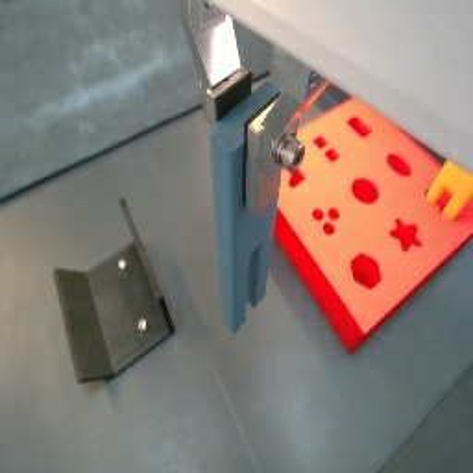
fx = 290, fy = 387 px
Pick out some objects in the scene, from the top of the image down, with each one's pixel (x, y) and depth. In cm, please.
1. yellow plastic block: [453, 180]; 34.2 cm
2. red shape sorting board: [357, 224]; 36.2 cm
3. black metal bracket: [117, 311]; 36.1 cm

